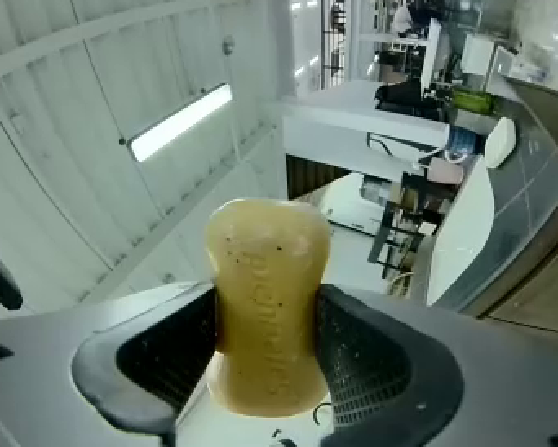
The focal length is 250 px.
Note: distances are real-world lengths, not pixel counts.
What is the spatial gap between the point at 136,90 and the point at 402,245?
13.660 ft

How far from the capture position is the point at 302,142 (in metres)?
3.729

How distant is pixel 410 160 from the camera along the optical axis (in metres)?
3.228

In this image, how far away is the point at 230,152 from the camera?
3.005m

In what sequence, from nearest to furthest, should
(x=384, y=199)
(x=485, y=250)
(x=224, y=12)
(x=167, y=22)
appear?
(x=485, y=250) → (x=167, y=22) → (x=224, y=12) → (x=384, y=199)

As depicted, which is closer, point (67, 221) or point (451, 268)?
point (451, 268)

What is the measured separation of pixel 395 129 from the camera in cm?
254.8

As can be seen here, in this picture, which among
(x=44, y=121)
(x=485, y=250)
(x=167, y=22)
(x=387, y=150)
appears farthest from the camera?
(x=387, y=150)

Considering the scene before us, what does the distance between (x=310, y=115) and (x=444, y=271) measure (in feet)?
9.019

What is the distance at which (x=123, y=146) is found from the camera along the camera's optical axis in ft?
5.426

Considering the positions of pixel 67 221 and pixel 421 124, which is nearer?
pixel 67 221

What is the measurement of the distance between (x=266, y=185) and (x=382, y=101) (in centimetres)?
228.6

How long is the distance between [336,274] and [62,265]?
4.750m

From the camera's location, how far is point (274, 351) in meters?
0.094

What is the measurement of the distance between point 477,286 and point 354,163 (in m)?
3.354

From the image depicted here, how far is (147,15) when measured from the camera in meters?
1.165

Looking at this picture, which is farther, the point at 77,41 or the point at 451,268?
the point at 77,41

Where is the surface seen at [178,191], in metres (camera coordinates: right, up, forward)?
(-1.050, 0.305, 2.451)

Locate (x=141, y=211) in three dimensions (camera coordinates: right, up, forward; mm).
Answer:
(-1260, 69, 2090)

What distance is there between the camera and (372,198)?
178.61 inches

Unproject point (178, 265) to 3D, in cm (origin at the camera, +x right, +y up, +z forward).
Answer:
(-118.9, -53.2, 288.5)

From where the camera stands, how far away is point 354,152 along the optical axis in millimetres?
3493

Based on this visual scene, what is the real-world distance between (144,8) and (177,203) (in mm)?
1844
